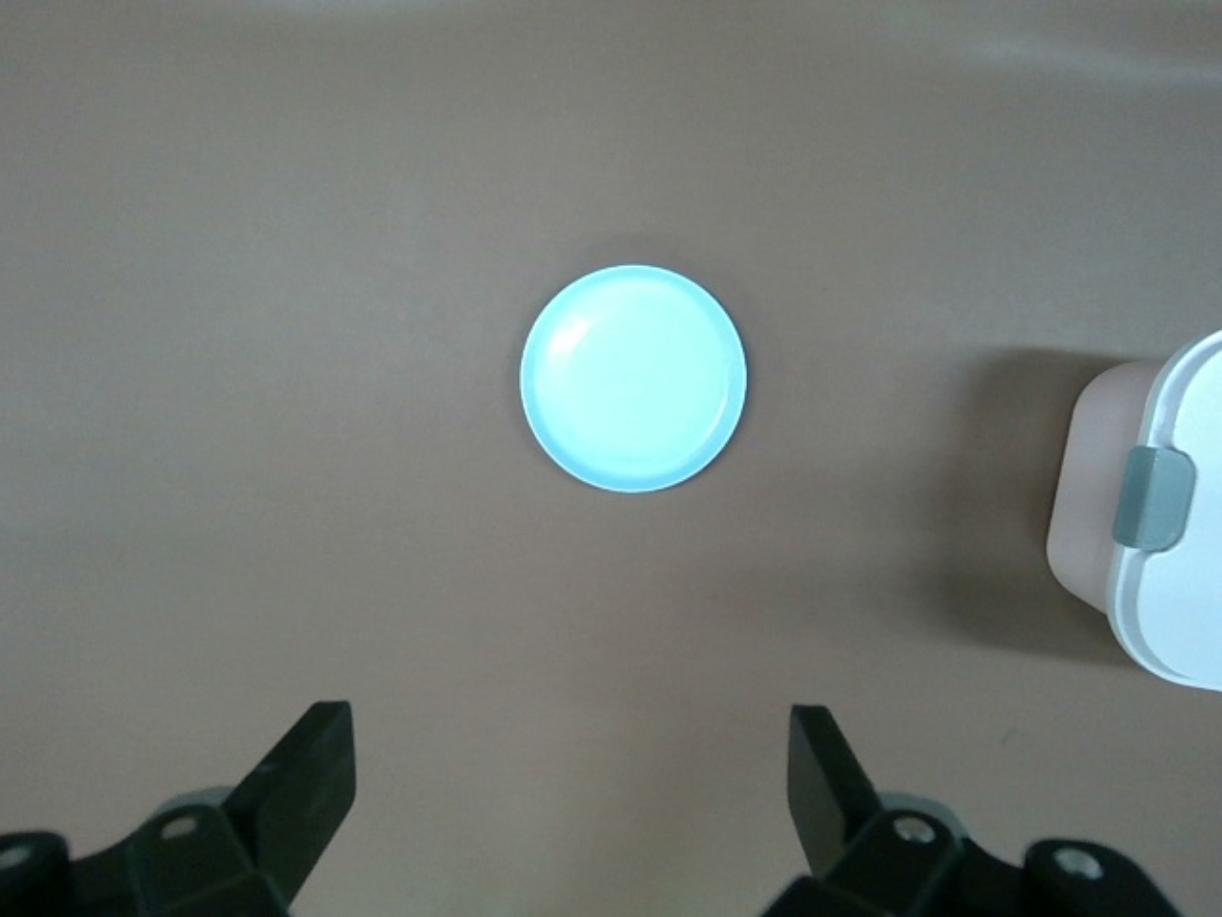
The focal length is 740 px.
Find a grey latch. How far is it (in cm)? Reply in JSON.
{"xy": [1150, 501], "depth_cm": 46.3}
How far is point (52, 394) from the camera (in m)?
0.650
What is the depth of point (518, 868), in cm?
68.2
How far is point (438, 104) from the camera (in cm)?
60.7
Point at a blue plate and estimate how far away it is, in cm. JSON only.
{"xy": [631, 375], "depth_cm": 61.9}
